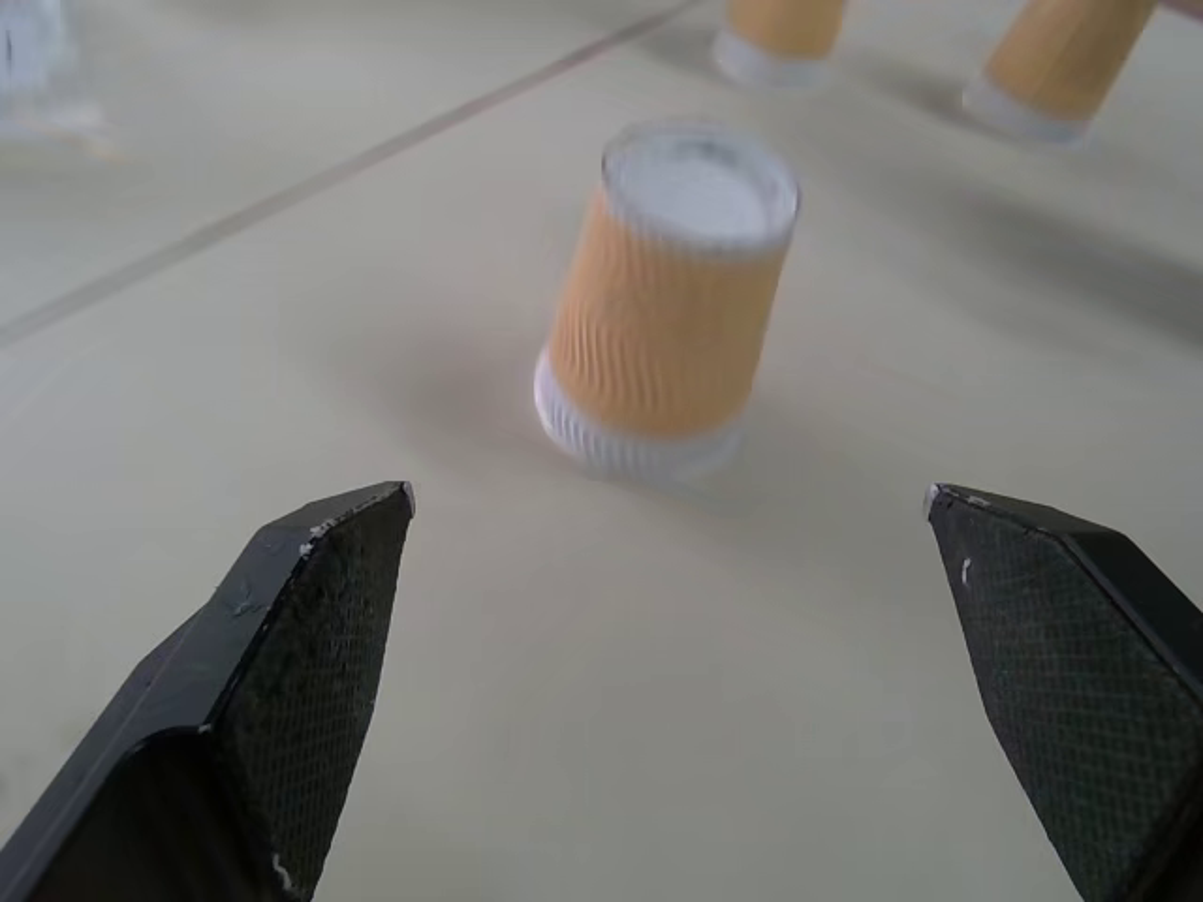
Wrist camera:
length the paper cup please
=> around 105 mm
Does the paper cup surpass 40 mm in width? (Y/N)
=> Y
